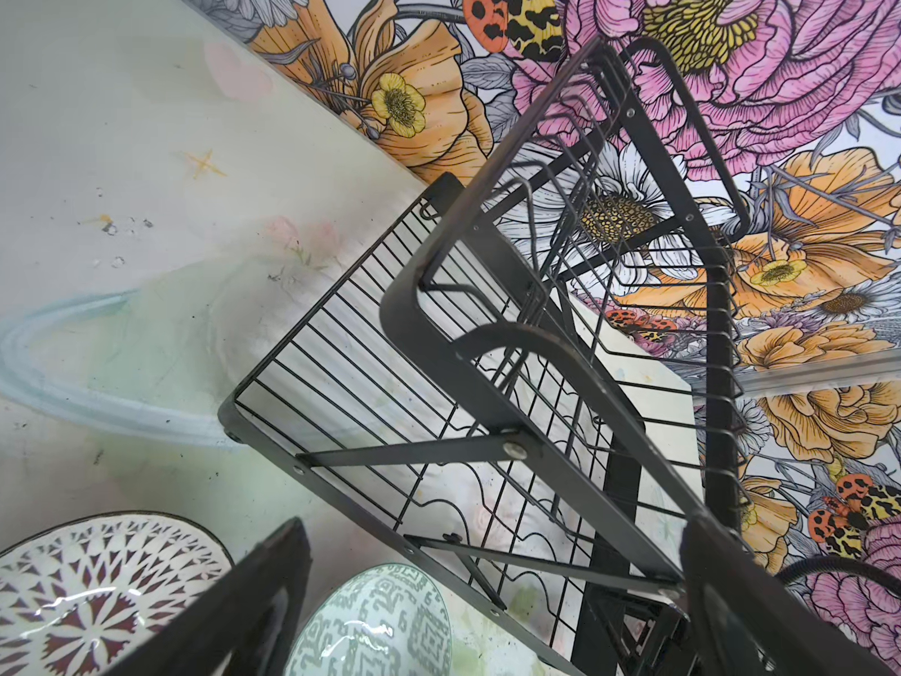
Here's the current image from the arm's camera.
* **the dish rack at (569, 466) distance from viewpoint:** 158 millimetres
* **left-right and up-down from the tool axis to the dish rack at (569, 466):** 31 millimetres right and 32 millimetres down
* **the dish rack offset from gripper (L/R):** 31 millimetres right
